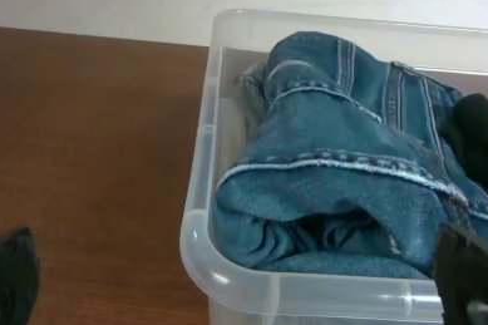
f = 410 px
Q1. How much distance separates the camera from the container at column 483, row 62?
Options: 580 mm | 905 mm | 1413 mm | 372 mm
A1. 372 mm

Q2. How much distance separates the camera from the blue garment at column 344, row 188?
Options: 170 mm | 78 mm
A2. 170 mm

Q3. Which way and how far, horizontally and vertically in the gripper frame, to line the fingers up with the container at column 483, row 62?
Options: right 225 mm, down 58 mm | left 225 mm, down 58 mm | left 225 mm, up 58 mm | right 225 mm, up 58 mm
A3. right 225 mm, down 58 mm

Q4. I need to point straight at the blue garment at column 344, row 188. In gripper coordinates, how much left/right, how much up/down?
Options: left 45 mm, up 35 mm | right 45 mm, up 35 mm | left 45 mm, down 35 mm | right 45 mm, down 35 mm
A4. right 45 mm, down 35 mm

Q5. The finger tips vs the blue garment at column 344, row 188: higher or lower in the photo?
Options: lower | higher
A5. lower

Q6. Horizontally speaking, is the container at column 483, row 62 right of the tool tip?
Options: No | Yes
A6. Yes

